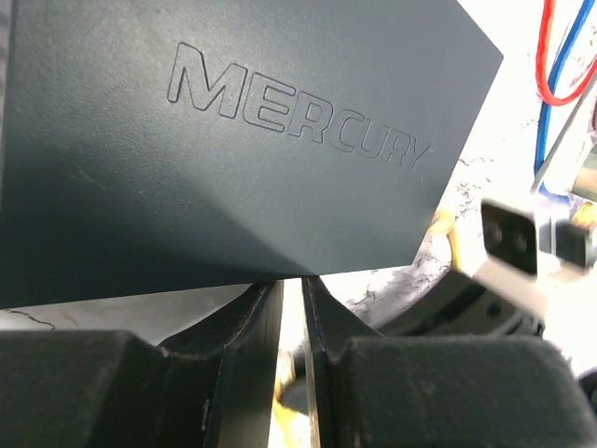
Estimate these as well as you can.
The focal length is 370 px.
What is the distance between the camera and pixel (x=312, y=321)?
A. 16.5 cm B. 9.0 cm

B

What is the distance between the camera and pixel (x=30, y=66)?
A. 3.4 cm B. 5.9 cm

B

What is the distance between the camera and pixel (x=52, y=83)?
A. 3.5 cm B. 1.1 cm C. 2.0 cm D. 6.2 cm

D

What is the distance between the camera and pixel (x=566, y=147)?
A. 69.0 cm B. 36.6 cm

B

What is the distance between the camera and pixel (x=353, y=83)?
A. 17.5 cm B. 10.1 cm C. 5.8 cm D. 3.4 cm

B

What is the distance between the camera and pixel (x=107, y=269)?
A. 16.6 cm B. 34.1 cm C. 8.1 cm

C

